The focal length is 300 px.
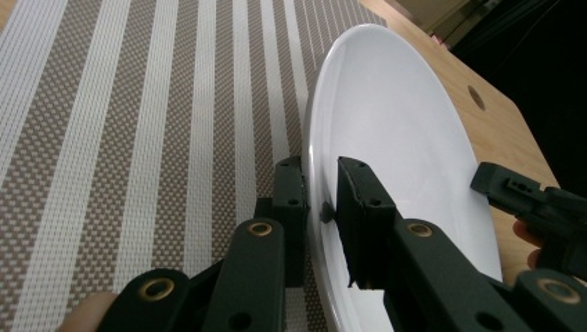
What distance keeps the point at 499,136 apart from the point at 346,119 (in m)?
0.417

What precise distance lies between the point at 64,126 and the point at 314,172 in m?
0.092

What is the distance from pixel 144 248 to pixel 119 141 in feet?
0.141

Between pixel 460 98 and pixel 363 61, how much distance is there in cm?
31.7

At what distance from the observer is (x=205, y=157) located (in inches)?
5.43

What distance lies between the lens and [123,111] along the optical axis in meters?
0.123

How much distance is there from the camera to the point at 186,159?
5.18 inches

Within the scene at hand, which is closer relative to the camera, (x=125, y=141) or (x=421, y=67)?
(x=125, y=141)

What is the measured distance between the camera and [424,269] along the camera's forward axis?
0.058 meters

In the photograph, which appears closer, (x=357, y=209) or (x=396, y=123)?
(x=357, y=209)

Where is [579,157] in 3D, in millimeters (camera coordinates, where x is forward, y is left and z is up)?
(983, -941, 31)

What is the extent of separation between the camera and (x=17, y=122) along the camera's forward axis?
0.100 meters

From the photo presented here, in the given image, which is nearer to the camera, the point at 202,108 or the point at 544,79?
the point at 202,108

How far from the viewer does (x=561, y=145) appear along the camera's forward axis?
1.064 metres

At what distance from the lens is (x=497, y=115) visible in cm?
51.8

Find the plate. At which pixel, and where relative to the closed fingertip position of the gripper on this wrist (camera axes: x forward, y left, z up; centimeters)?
[395, 130], offset (8.9, -5.9, 3.1)

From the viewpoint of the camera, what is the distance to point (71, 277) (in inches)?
3.63

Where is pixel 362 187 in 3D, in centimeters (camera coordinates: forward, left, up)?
(8.2, -1.9, -0.6)
